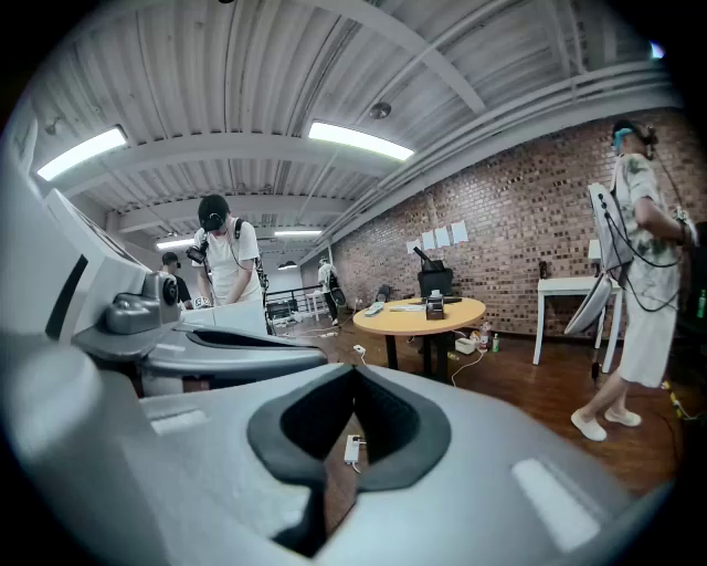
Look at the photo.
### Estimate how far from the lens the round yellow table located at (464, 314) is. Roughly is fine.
Approx. 0.90 metres

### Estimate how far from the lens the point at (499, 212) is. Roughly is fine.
Approx. 1.64 metres

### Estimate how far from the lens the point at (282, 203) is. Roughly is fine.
Approx. 3.15 metres

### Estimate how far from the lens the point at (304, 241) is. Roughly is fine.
Approx. 5.65 metres

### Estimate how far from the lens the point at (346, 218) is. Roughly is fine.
Approx. 4.05 metres

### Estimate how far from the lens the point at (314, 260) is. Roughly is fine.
Approx. 5.52 metres

